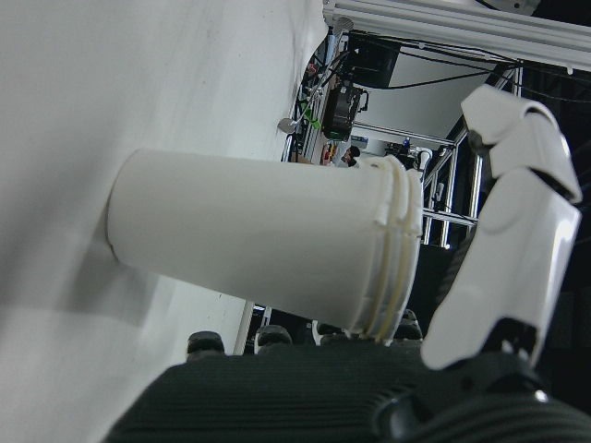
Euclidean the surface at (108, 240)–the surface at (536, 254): 15.5cm.
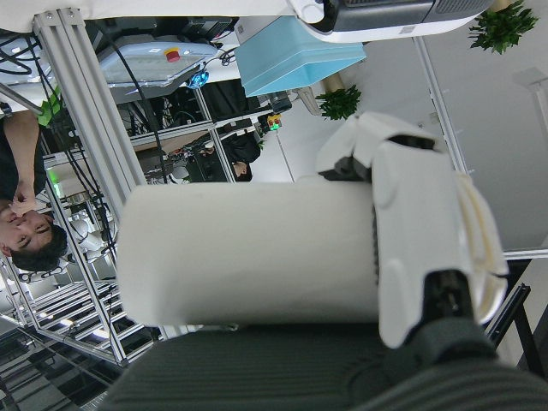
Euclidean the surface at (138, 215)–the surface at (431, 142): 8.9cm.
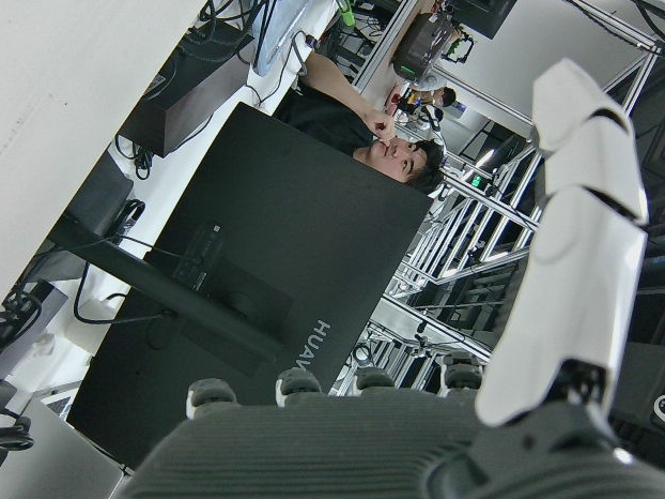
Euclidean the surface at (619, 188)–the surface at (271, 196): 62.3cm.
